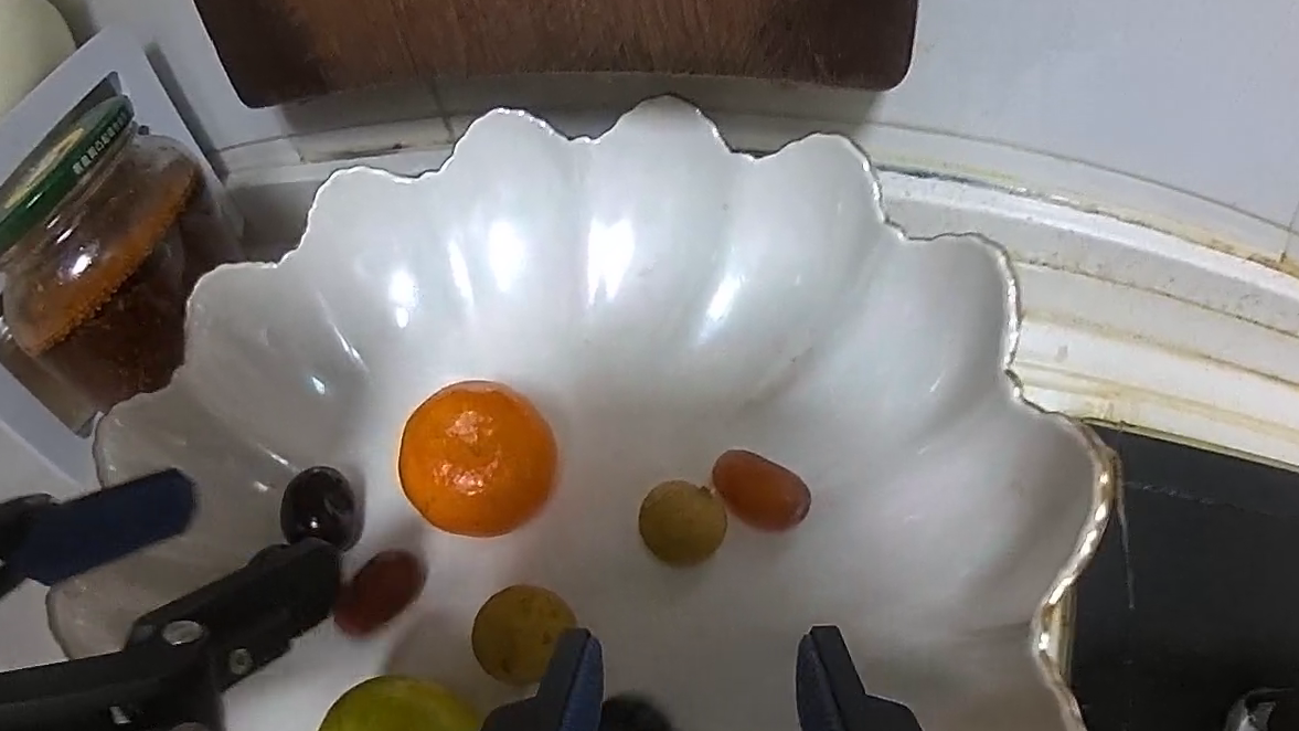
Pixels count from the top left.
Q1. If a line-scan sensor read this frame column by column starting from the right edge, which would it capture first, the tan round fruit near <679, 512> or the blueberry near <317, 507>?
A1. the tan round fruit

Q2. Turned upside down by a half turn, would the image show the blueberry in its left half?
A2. no

